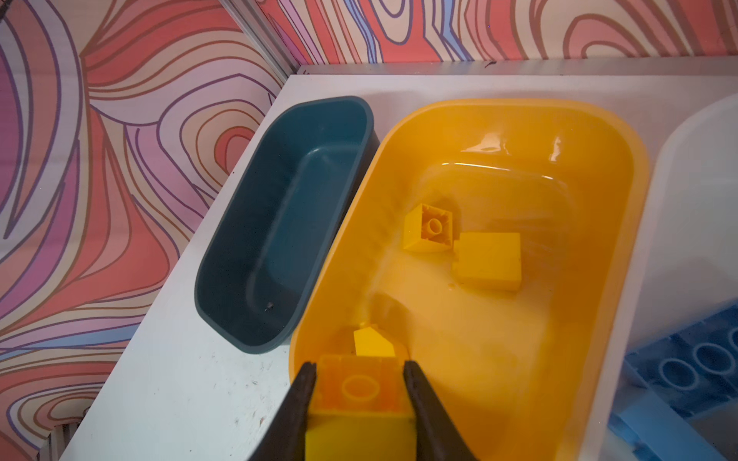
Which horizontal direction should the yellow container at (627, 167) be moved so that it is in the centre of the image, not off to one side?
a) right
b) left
b
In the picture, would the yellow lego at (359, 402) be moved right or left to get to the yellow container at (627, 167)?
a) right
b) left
a
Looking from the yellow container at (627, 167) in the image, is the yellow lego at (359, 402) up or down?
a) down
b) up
a
